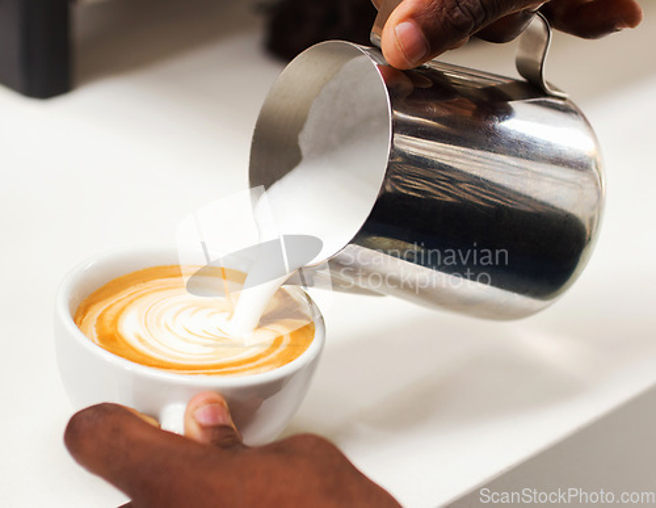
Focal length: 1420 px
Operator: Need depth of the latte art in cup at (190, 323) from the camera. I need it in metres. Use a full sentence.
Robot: Looking through the camera, the latte art in cup at (190, 323) is about 0.506 m away.
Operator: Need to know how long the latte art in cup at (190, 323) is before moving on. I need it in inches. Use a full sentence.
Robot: Based on the photo, the length of the latte art in cup at (190, 323) is estimated at 3.3 in.
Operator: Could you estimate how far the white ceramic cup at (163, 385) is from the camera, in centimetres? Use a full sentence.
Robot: From the viewpoint of this photo, the white ceramic cup at (163, 385) is 44.8 cm away.
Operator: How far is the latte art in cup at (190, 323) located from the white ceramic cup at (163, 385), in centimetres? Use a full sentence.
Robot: The distance separating the latte art in cup at (190, 323) and the white ceramic cup at (163, 385) is roughly 6.1 cm.
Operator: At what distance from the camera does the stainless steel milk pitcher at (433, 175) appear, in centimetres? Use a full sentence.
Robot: Looking through the camera, the stainless steel milk pitcher at (433, 175) is about 48.3 cm away.
